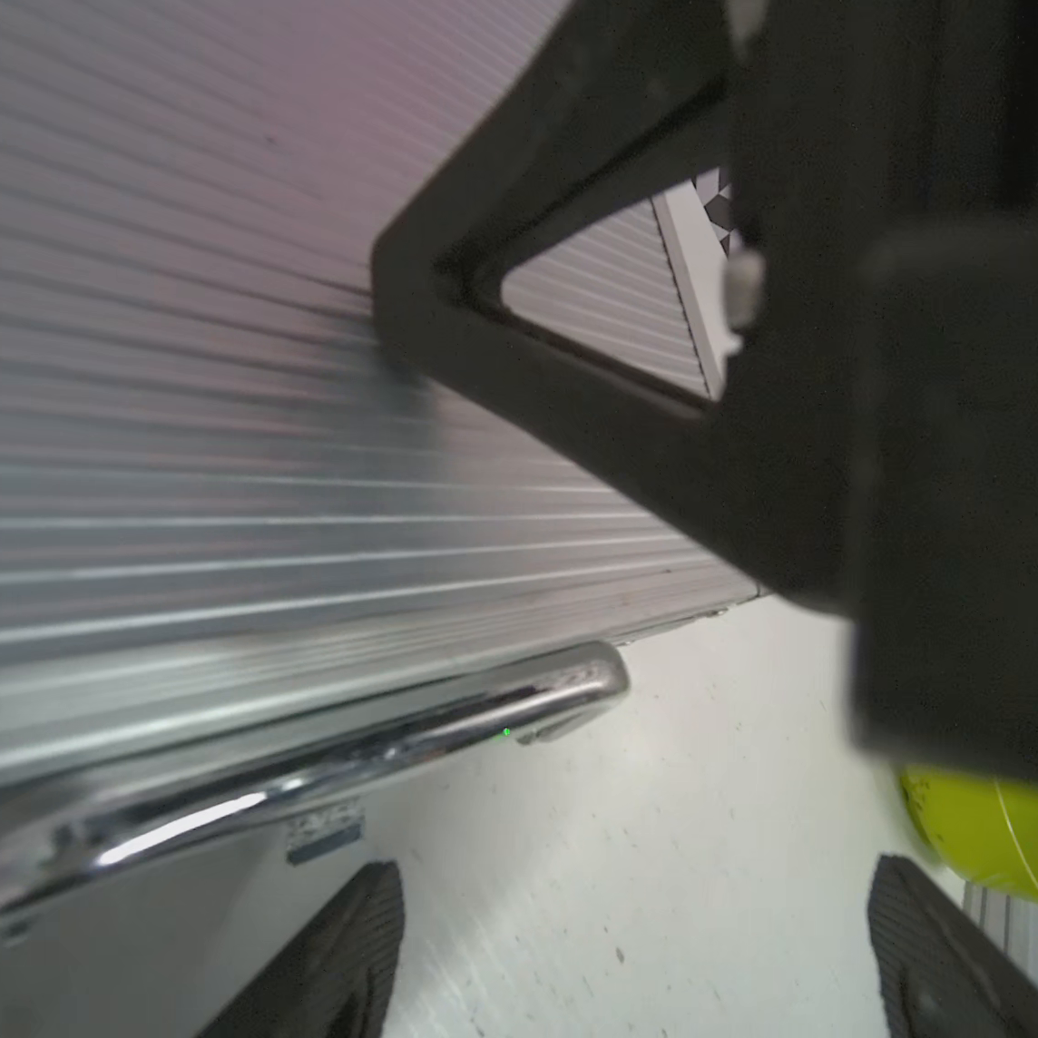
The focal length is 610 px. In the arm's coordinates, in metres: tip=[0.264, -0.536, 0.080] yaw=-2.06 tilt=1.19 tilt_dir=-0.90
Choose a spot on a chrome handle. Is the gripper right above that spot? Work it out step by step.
Chrome handle: pixel (268, 778)
Spot straight below the gripper: (584, 857)
Offset right in the image ~ -0.048 m
Offset up in the image ~ 0.006 m
Image right, in the arm's axes = (cos(yaw), sin(yaw)) = (cos(-2.06), sin(-2.06)) = (-0.470, -0.883)
Image up, in the arm's axes = (-sin(yaw), cos(yaw)) = (0.883, -0.470)
Move = offset right * image right + offset up * image up = -0.048 * (-0.470, -0.883) + 0.006 * (0.883, -0.470) = (0.028, 0.040) m
Goal = tip + move = (0.264, -0.536) + (0.028, 0.040) = (0.292, -0.496) m
Length of the move = sqrt(0.028**2 + 0.040**2) = 0.049 m
Lined up (within 0.02 m)? 0.049 >= 0.02, so no
